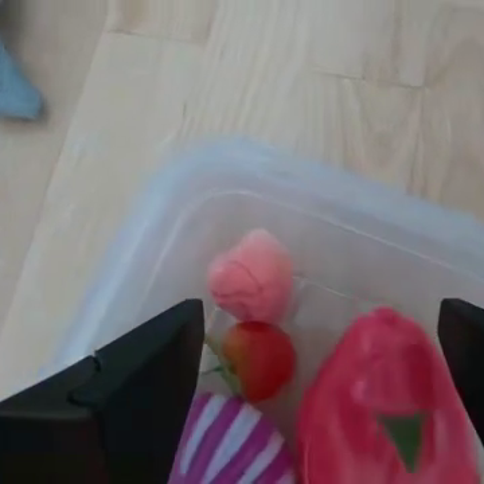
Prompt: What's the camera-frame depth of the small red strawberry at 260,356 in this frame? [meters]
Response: Roughly 0.133 m.

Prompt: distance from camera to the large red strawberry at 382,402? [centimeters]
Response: It's 12.0 cm away.

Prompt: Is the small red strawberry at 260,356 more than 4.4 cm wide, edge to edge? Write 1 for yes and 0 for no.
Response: 0

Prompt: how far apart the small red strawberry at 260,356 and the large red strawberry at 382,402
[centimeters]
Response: Estimated: 3.8 cm.

